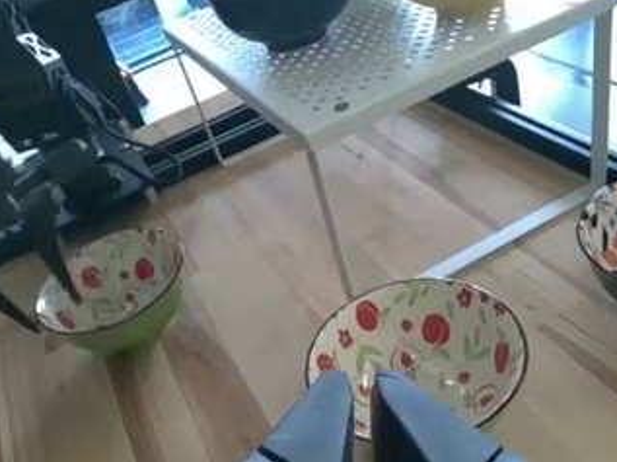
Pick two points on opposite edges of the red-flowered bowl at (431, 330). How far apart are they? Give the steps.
True size ≈ 12.2 cm
Edges: (307, 368), (527, 341)
Size in pixels = √((527 − 307)² + (368 − 341)²) = 222 px
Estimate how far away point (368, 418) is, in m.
0.37
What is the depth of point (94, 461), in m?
0.42
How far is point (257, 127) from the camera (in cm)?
71.2
